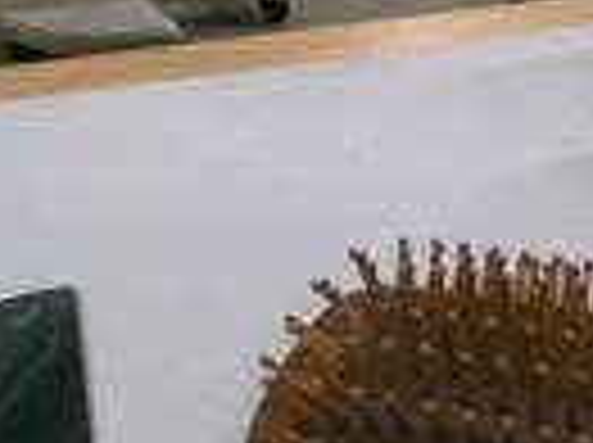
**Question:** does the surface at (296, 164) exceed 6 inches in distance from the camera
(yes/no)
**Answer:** Yes

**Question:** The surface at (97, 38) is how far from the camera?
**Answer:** The distance from the camera to the surface at (97, 38) is 78.7 inches.

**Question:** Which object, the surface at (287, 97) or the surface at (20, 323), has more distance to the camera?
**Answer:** Between the surface at (287, 97) and the surface at (20, 323), the object deeper in the scene is the surface at (287, 97).

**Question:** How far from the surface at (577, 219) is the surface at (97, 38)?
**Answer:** Measured in 3D, the distance from the surface at (97, 38) to the surface at (577, 219) is 70.0 inches.

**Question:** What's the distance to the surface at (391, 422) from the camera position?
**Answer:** Looking through the camera, the surface at (391, 422) is about 8.1 inches away.

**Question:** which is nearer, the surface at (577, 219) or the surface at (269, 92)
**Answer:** Of the surface at (577, 219) and the surface at (269, 92), nearest the camera position is the surface at (577, 219).

